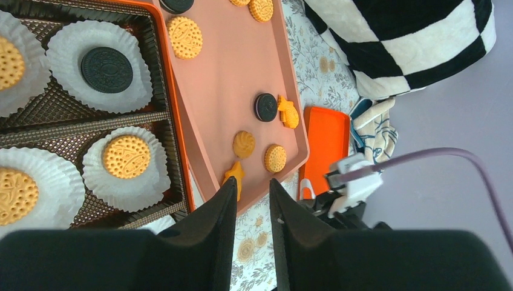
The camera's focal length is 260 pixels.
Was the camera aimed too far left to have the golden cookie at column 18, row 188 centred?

no

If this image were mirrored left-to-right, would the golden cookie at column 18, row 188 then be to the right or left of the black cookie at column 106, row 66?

right

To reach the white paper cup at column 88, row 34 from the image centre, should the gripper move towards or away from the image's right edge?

away from

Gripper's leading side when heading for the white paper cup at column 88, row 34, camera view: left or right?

left

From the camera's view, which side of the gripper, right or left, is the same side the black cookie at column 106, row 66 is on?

left

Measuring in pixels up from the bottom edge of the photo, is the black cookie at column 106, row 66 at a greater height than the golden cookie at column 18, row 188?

yes

